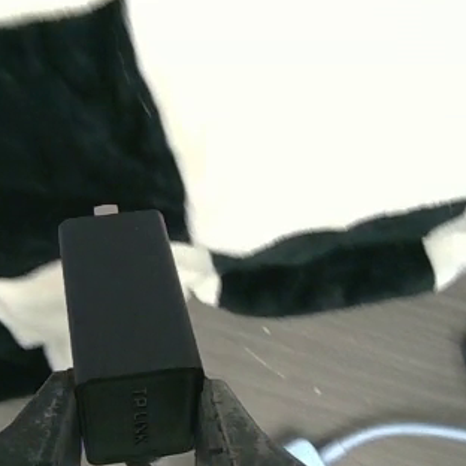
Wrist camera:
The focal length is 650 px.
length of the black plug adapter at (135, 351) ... 2 inches
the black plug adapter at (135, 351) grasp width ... 1 inch
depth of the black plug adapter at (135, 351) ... 5 inches
